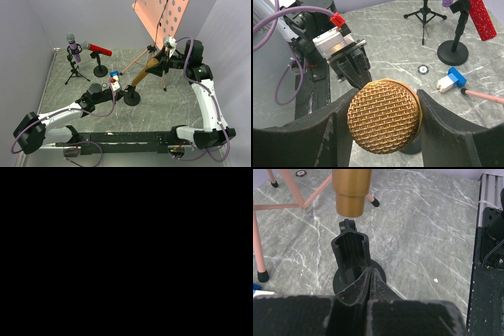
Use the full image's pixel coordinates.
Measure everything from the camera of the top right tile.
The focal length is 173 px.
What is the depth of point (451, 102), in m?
0.537
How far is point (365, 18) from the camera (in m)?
0.786
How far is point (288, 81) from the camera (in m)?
0.638
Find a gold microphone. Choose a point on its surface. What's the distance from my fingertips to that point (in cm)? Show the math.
Where the fingertips would meet: pixel (387, 92), depth ≈ 14.9 cm
Gold microphone: pixel (384, 121), depth ≈ 10.2 cm
Forward = object depth − fingertip depth = 10.2 − 14.9 = -4.7 cm
Right of the fingertips ≈ 0.0 cm
Down from the fingertips ≈ 1.1 cm
Total distance = √(forward² + right² + down²) = √((-4.7)² + 0.0² + 1.1²) = 4.8 cm
